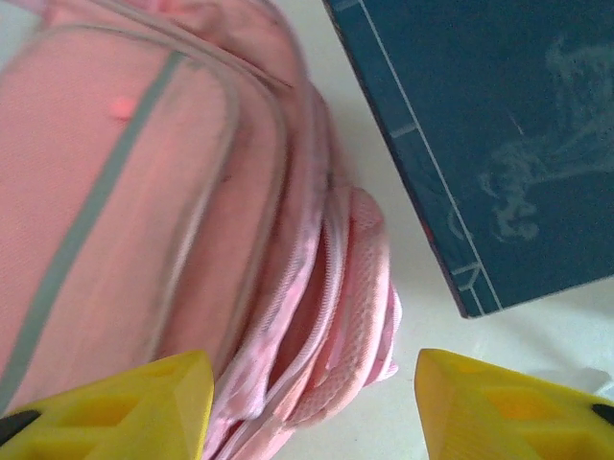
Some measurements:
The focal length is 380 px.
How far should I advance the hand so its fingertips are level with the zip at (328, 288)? About 0.089 metres.
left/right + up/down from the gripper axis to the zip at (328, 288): 0.008 metres to the right, then 0.037 metres down.
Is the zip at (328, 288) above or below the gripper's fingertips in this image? Above.
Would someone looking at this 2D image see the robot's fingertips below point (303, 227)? Yes.
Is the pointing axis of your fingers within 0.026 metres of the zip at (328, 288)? no
